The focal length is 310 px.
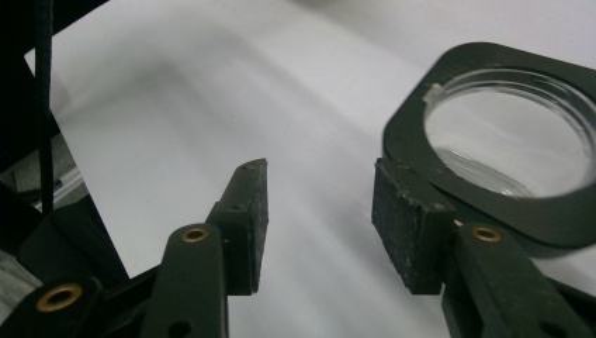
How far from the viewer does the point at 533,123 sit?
0.186 meters

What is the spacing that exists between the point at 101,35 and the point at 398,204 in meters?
0.440

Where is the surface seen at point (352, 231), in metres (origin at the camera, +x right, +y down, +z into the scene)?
(0.033, 0.037, 0.182)

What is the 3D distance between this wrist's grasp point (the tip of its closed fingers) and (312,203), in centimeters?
8.6

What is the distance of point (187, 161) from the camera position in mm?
243

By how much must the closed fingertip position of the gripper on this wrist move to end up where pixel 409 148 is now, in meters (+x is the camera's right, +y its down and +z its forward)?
(0.031, -0.016, -0.004)

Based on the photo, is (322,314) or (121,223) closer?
(322,314)

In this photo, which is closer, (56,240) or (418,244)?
(418,244)

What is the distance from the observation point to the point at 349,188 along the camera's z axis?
0.196 m

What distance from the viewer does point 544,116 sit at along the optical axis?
186mm

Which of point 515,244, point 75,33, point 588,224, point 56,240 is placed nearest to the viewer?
point 515,244

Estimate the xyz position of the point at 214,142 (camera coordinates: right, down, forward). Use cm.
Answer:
(-6.6, -2.2, 24.6)

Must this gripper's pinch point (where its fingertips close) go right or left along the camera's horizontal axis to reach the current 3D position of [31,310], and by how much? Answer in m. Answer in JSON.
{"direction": "left", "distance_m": 0.056}

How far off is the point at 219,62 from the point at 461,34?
0.212m

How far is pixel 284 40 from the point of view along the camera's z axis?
288 millimetres

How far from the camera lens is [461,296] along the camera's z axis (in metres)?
0.065

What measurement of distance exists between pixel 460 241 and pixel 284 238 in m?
0.134

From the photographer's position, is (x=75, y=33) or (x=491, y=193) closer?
(x=491, y=193)

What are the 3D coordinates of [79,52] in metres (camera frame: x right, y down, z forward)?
(-0.268, -0.144, 0.373)

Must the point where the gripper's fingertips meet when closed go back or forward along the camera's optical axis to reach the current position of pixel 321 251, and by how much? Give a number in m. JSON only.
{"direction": "forward", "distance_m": 0.068}

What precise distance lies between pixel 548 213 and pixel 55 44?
20.88 inches

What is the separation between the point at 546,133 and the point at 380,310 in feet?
0.473

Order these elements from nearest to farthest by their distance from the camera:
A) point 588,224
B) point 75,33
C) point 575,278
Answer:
point 588,224
point 575,278
point 75,33

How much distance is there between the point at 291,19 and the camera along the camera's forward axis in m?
0.301

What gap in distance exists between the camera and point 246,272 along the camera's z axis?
3.08 inches

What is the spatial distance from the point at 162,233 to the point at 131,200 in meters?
0.046

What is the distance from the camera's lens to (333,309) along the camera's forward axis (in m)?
0.163
